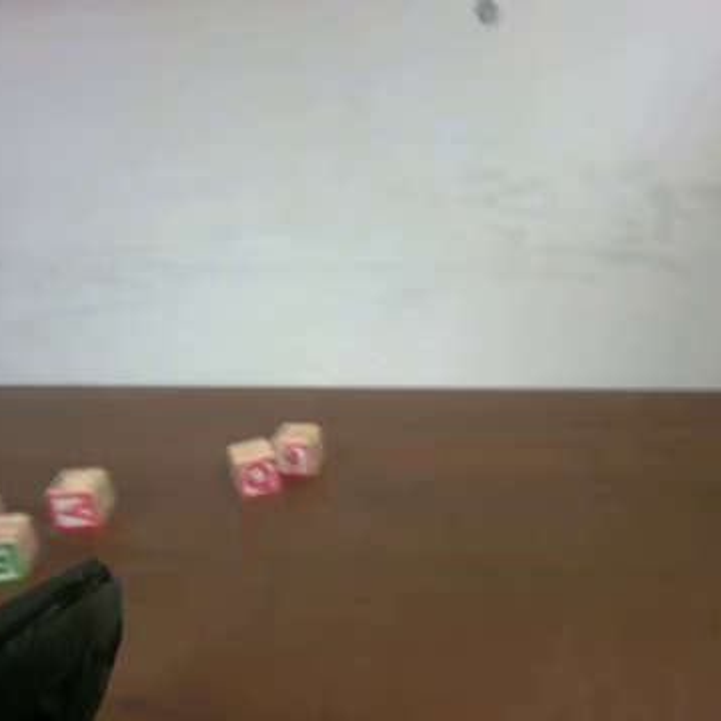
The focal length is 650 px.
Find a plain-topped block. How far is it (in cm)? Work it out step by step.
Position in the image: (81, 491)
Edges: (80, 469), (80, 529)
Span in the image = 529 - 469 = 60 px
Physical span ≈ 4.1 cm
Depth = focal length * physical span / span in the image = 650 * 4.1 / 60 = 44.4 cm
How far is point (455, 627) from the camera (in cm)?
35.6
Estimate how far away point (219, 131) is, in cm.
57.4
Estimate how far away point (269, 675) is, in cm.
33.0
